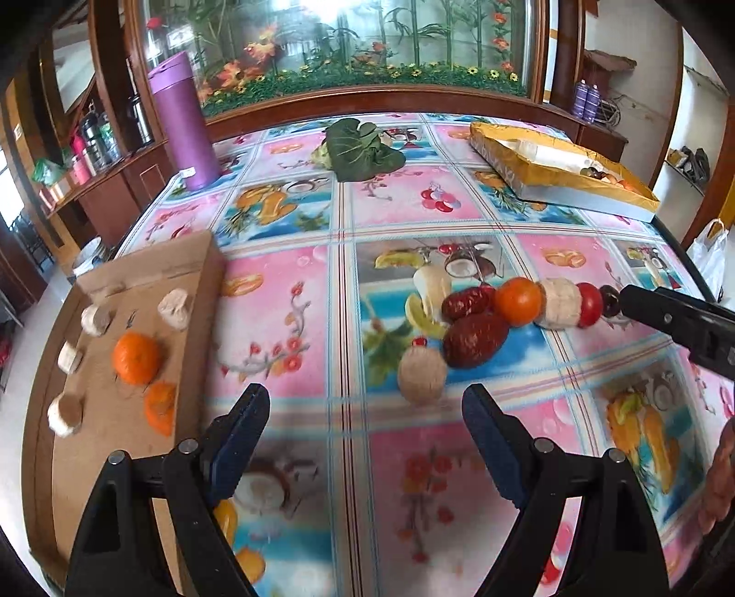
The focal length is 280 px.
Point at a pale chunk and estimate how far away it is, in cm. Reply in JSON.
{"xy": [421, 374], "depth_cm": 13.8}
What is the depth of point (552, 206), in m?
0.263
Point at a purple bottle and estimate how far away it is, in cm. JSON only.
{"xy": [184, 122], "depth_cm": 26.3}
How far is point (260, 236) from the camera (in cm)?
24.4
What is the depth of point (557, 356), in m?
0.154
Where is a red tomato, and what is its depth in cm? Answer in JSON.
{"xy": [589, 304], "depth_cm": 15.0}
